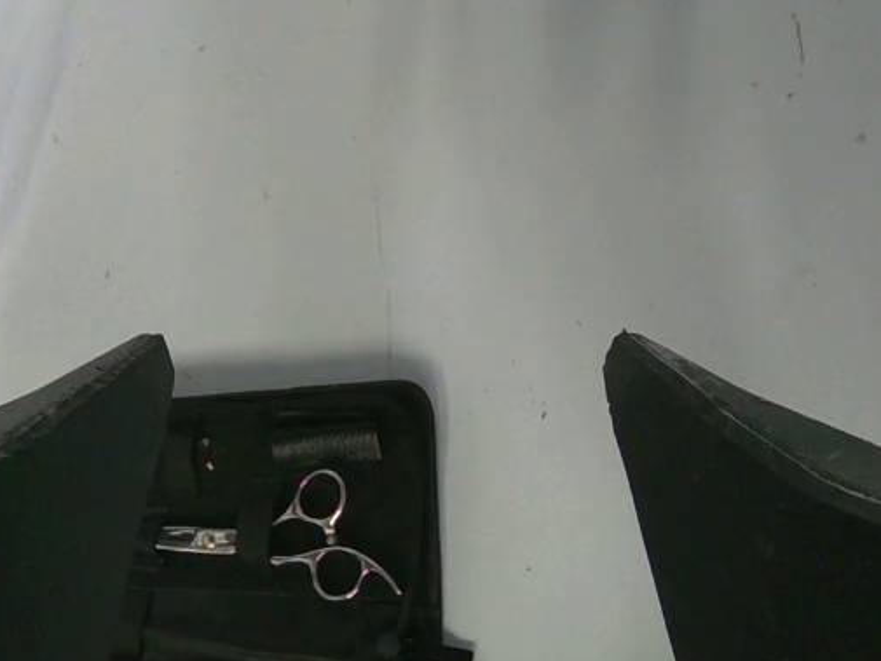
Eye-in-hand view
Question: Ignoring left-right and up-down, how far ahead of the fingers along the approach axis is the silver scissors at pixel (180, 539) in centimeters?
Answer: approx. 4 centimetres

Question: to reach the silver scissors at pixel (180, 539) do the jaws go right?
Answer: no

Question: how far is the black pouch off the gripper centerline, left or right in centimeters?
Answer: 7 centimetres left

Question: Estimate depth: the black pouch. Give it in centimeters.
Answer: approx. 33 centimetres

